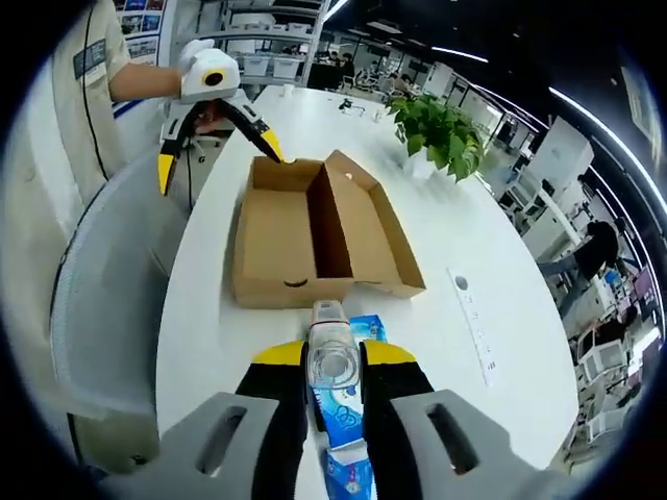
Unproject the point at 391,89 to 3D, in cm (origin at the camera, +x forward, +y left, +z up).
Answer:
(466.9, -153.7, 424.4)

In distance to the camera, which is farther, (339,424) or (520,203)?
(520,203)

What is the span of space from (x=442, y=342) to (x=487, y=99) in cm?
683.3

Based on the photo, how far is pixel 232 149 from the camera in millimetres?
573

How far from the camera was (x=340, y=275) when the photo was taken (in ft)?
1.041

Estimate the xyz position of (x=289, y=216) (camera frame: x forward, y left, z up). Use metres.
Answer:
(0.443, 0.093, 0.062)

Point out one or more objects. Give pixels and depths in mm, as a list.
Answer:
- pack (344, 417): 206 mm
- box (318, 234): 427 mm

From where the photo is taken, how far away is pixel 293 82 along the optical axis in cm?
174.4

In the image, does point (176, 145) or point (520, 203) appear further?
point (520, 203)

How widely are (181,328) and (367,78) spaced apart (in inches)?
266.64

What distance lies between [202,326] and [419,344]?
0.350 metres

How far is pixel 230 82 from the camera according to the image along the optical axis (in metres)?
0.194

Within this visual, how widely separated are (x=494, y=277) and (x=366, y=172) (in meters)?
0.461

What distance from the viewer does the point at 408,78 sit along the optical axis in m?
4.593

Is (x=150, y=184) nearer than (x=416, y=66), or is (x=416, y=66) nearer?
(x=150, y=184)

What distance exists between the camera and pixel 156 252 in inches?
12.19

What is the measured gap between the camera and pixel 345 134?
825 mm

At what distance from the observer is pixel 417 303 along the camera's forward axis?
0.385 meters
